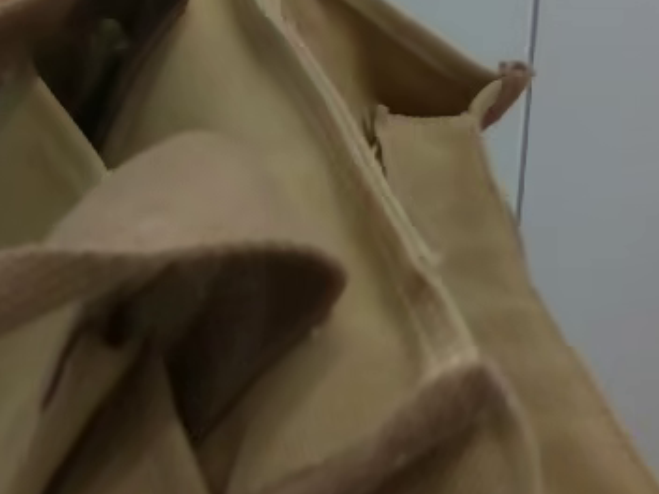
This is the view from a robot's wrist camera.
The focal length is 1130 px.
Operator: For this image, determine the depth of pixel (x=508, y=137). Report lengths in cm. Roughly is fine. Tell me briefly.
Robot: Close to 65 centimetres.
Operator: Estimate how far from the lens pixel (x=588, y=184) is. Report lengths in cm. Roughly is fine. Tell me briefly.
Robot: 61 centimetres from the camera.
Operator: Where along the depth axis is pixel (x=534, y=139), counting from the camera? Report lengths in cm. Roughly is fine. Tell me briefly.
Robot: About 64 centimetres from the camera.
